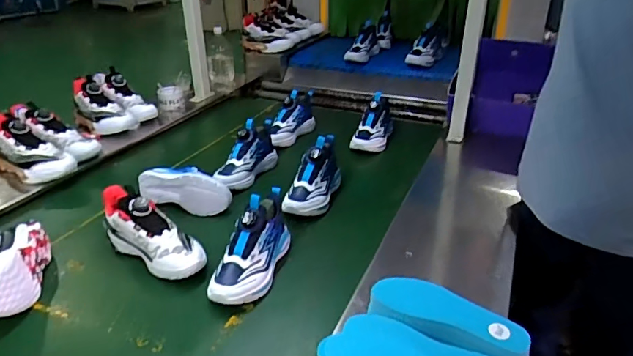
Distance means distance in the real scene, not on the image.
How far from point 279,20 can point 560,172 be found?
4.313ft

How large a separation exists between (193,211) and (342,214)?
0.320 meters

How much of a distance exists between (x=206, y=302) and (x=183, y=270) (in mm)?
72

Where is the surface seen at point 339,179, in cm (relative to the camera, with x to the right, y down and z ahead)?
(5.4, 0.3, 108.9)

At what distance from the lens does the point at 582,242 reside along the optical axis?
0.824 m

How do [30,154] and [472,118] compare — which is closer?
[30,154]

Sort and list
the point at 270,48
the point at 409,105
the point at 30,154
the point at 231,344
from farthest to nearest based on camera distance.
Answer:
the point at 270,48 → the point at 409,105 → the point at 30,154 → the point at 231,344

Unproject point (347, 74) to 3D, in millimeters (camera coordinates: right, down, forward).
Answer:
(113, -378, 1695)

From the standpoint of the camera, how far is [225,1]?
2161 millimetres

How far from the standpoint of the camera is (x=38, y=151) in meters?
1.069

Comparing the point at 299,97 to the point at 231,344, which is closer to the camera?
the point at 231,344

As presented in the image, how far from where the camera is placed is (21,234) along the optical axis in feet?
2.696

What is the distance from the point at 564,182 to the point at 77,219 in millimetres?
986

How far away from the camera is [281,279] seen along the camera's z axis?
833 millimetres

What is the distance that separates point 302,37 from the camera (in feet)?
5.905

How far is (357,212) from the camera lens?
100.6 cm

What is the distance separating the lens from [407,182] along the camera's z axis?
112.1 cm

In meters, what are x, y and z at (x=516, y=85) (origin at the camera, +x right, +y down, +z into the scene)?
(0.569, -0.264, 1.325)

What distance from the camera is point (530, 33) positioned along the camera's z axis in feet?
5.131

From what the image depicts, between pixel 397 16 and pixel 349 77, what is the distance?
1.201 feet

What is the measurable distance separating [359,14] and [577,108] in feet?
4.067

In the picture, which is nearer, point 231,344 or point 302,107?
point 231,344

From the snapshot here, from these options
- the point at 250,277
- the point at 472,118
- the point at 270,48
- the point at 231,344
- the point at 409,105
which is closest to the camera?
the point at 231,344
